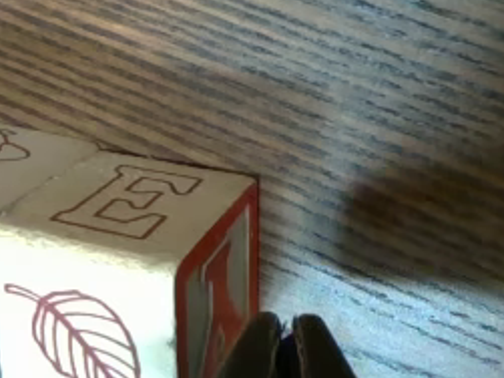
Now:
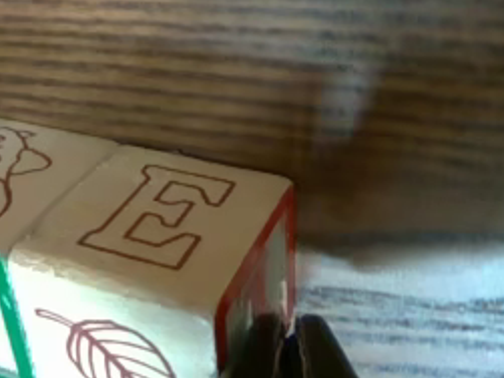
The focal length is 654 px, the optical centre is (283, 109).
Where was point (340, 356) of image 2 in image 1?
on the gripper
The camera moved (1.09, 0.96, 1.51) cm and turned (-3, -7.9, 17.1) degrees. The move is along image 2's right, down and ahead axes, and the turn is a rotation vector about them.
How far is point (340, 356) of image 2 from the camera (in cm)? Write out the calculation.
Same point in image 1: it moves with the camera, so can't triangulate
Depth by eye ≈ 7.7 cm
